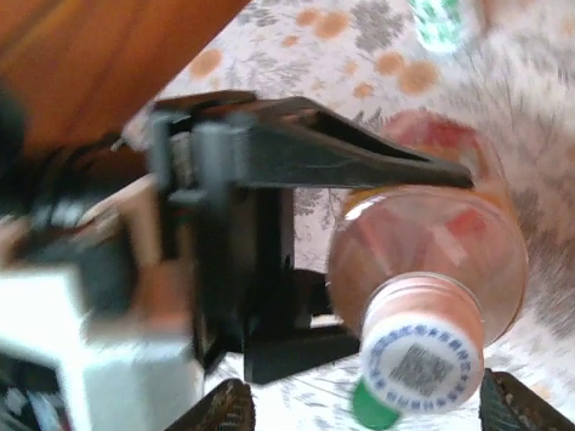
**Question:** Dragging both straight at the camera, does the printed code reach it before the dark green cap near (369, 410)?
**Answer:** yes

**Question:** Suppose the robot wants the printed code dead centre in its view. Should it rotate the camera right or left?
**Answer:** right

**Question:** Under the rule 'ignore the printed code unless it is the farther of it and the dark green cap near (369, 410) from the lens', is the printed code ignored?
**Answer:** yes

